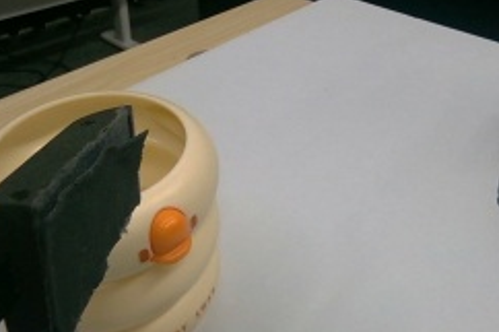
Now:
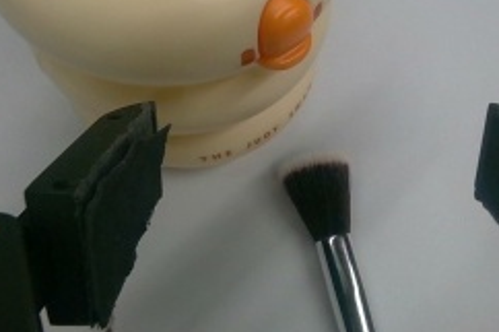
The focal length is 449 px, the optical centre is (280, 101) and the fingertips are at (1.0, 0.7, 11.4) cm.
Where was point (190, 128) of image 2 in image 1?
[108, 327]
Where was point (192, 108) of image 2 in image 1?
[109, 305]
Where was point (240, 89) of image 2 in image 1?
[147, 285]
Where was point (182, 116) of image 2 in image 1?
[101, 314]
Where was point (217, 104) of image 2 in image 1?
[131, 300]
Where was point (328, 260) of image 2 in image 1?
out of view
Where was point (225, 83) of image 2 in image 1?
[135, 280]
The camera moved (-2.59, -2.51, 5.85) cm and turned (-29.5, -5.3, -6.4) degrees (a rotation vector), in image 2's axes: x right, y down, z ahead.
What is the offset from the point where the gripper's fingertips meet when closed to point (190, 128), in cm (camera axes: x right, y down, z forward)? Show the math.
Match in image 1: (108, 327)
Lens distortion: small
With the camera's turn undone = (108, 327) rotated by (29.5, 5.3, 6.4) degrees = (160, 62)
Parallax in y = 62 − 128 = -66 px
Pixels from centre = 62 − 101 = -39 px
Depth = (focal length × move down − pixels from centre × move ahead) / parallax = (449 × (-2.51) − (-39) × 5.85) / (-66) = (-1126.99 − (-228.15)) / (-66) = -898.84 / (-66) = 13.6 cm
Right of the camera = (x − centre x) × depth / focal length = (190 − 280) × 13.6 / 449 = -2.7 cm
Down from the camera = (y − centre y) × depth / focal length = (128 − 101) × 13.6 / 449 = 0.8 cm
Offset = (right, down, depth) − fingertips = (-2.7, 0.8, 13.6) − (1.0, 0.7, 11.4) = (-3.7, 0.1, 2.2) cm
Between the fingers? no
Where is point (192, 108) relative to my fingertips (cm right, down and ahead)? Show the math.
Match in image 1: (109, 305)
Lens distortion: small
With the camera's turn undone = (109, 305) rotated by (29.5, 5.3, 6.4) degrees = (160, 44)
Parallax in y = 44 − 108 = -64 px
Pixels from centre = 44 − 101 = -57 px
Depth = (focal length × move down − pixels from centre × move ahead) / parallax = (449 × (-2.51) − (-57) × 5.85) / (-64) = (-1126.99 − (-333.45)) / (-64) = -793.54 / (-64) = 12.4 cm
Right of the camera = (x − centre x) × depth / focal length = (192 − 280) × 12.4 / 449 = -2.4 cm
Down from the camera = (y − centre y) × depth / focal length = (108 − 101) × 12.4 / 449 = 0.2 cm
Offset = (right, down, depth) − fingertips = (-2.4, 0.2, 12.4) − (1.0, 0.7, 11.4) = (-3.4, -0.5, 1.0) cm
Between the fingers? maybe
